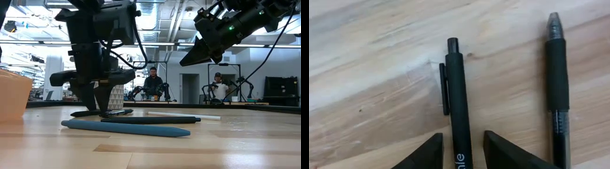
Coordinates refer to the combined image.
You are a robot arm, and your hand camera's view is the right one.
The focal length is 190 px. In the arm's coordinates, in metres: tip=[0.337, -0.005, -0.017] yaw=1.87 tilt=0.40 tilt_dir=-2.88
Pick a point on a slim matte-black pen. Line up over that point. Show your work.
Slim matte-black pen: at (458, 111)
Going straight down, the gripper lands at: (462, 140)
Gap right in the image ≈ -0.003 m
Gap up in the image ≈ 0.017 m
Image right, in the arm's axes = (cos(yaw), sin(yaw)) = (cos(1.87), sin(1.87)) = (-0.295, 0.956)
Image up, in the arm's axes = (-sin(yaw), cos(yaw)) = (-0.956, -0.295)
Move = gap right · image right + gap up · image up = -0.003 · (-0.295, 0.956) + 0.017 · (-0.956, -0.295) = (-0.015, -0.008) m
Goal = tip + move = (0.337, -0.005) + (-0.015, -0.008) = (0.322, -0.013) m
Length of the move = √((-0.015)² + (-0.008)²) = 0.017 m
Already lined up (within 0.02 m)? 0.017 < 0.02, so yes
